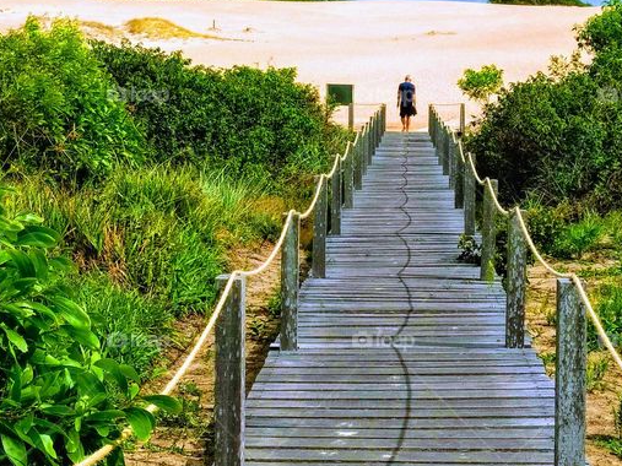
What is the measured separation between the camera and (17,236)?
4.26 m

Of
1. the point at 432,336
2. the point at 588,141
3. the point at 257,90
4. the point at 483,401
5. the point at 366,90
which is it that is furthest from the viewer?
the point at 366,90

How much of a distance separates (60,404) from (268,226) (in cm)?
1130

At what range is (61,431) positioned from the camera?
12.7ft

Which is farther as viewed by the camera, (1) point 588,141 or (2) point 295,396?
(1) point 588,141

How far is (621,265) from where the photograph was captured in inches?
481

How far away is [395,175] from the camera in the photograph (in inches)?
860

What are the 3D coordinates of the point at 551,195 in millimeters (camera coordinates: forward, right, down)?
(16287, 3436, -533)

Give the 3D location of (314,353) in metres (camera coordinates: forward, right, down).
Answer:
(9.04, 0.03, 0.94)

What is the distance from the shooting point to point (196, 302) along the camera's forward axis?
11258mm

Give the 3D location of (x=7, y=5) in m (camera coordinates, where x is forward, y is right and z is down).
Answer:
(72.63, -19.10, -14.36)

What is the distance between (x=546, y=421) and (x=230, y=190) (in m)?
8.80

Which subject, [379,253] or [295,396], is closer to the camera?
[295,396]

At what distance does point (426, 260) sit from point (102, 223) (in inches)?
152

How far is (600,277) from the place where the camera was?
12043 mm

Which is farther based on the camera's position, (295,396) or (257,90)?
(257,90)

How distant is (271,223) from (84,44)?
3.40 m

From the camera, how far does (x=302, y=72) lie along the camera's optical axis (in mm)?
44717

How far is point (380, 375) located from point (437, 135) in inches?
722

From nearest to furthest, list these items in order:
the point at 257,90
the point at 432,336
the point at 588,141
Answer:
the point at 432,336 → the point at 588,141 → the point at 257,90

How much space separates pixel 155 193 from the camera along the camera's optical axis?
13214 mm

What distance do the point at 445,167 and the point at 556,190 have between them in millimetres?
6069

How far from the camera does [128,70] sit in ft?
60.7
